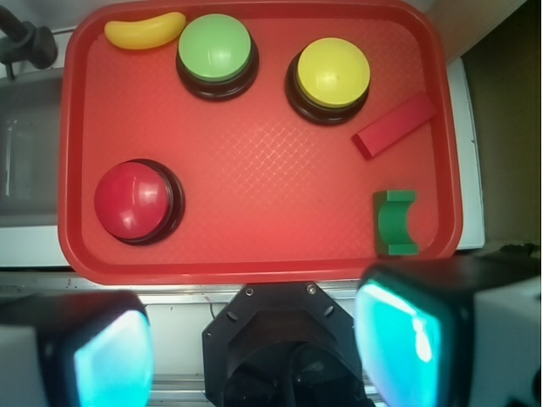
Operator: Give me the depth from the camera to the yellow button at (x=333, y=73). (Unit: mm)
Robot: 263 mm
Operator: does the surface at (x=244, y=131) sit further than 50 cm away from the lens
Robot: no
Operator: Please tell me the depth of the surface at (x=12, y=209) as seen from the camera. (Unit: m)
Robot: 0.292 m
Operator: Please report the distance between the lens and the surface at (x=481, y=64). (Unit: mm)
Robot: 288 mm
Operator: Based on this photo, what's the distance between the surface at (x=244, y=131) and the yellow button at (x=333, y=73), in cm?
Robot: 10.4 cm
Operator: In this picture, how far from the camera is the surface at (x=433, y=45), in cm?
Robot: 29.2 cm
